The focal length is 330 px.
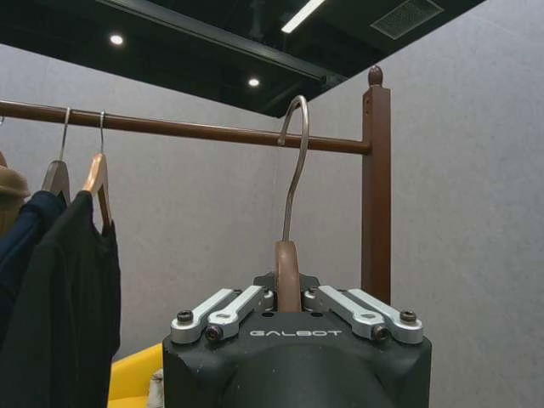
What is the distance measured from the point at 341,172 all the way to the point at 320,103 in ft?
1.670

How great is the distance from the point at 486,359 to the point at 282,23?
4.217 metres

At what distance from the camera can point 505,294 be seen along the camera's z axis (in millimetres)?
1095

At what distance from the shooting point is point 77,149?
6.024ft

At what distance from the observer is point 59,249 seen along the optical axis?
299 millimetres

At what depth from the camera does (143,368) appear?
5.630 ft

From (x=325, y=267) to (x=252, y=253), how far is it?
0.635m

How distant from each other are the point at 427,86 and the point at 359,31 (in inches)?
113.83

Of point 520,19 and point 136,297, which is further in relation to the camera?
point 136,297

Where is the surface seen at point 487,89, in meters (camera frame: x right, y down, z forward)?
(0.808, -0.430, 1.215)

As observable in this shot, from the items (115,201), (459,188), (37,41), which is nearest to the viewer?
(459,188)

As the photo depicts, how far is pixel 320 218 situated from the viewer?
200.4cm

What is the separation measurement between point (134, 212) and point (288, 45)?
3.417m

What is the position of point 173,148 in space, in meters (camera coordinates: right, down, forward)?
(-0.617, -0.378, 2.167)

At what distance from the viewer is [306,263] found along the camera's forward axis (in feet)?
6.783

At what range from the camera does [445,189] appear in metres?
1.319

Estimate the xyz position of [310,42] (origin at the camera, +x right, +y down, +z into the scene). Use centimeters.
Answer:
(55.5, -215.9, 434.6)

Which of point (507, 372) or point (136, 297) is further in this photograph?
point (136, 297)

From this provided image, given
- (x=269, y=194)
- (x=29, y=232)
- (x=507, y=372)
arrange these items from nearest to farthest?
(x=29, y=232) < (x=507, y=372) < (x=269, y=194)

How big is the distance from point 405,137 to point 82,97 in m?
1.800

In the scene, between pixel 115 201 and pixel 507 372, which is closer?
pixel 507 372

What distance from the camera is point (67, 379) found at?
11.57 inches

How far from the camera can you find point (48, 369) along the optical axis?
25.3 cm
